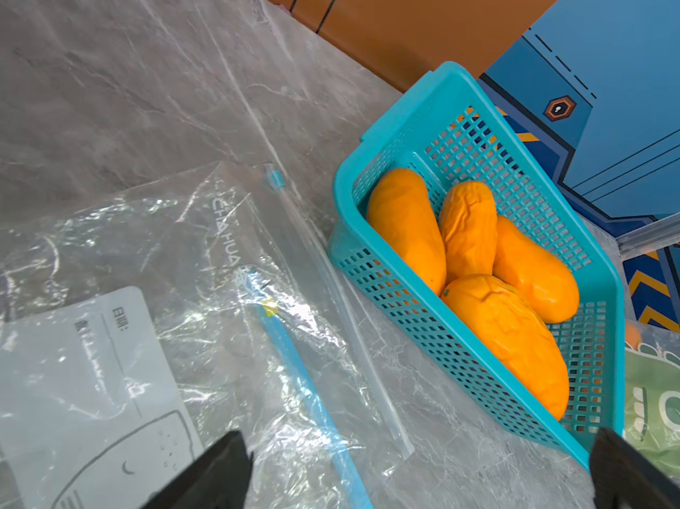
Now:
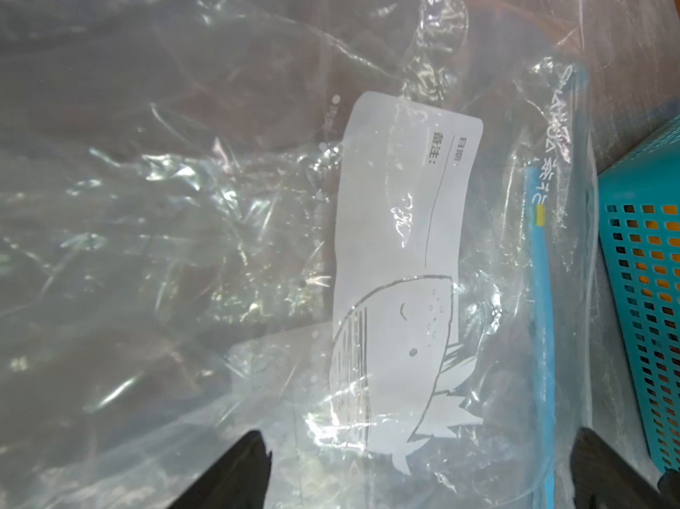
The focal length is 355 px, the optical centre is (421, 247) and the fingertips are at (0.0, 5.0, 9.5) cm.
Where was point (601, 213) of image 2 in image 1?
[341, 268]
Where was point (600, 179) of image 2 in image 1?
[329, 245]
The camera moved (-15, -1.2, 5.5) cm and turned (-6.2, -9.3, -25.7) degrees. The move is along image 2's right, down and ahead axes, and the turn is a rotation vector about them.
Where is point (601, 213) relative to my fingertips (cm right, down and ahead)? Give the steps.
In image 1: (341, 268)
Lens distortion: small
Without the rotation = (341, 268) rotated by (6.2, 9.3, 25.7) degrees = (405, 207)
Disparity in x = 405 - 601 = -196 px
Pixels from centre = 405 - 421 = -16 px
Depth = (focal length · move right - pixels from centre · move ahead) / disparity = (355 · (-15) - (-16) · 5.5) / (-196) = (-5325 - (-88)) / (-196) = -5237 / (-196) = 26.7 cm
Right of the camera ≈ 13.5 cm
Down from the camera ≈ -2.4 cm
Offset = (right, down, depth) - fingertips = (13.5, -2.4, 26.7) - (0.0, 5.0, 9.5) = (13.5, -7.4, 17.2) cm
Would the fingertips close on that exact spot? no
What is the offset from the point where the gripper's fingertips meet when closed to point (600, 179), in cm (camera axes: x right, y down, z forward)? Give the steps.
In image 1: (329, 245)
Lens distortion: small
Without the rotation = (329, 245) rotated by (6.2, 9.3, 25.7) degrees = (404, 182)
Disparity in x = 404 - 600 = -196 px
Pixels from centre = 404 - 421 = -17 px
Depth = (focal length · move right - pixels from centre · move ahead) / disparity = (355 · (-15) - (-17) · 5.5) / (-196) = (-5325 - (-93.5)) / (-196) = -5231.5 / (-196) = 26.7 cm
Right of the camera ≈ 13.5 cm
Down from the camera ≈ -4.8 cm
Offset = (right, down, depth) - fingertips = (13.5, -4.8, 26.7) - (0.0, 5.0, 9.5) = (13.5, -9.8, 17.2) cm
Would the fingertips close on that exact spot? no
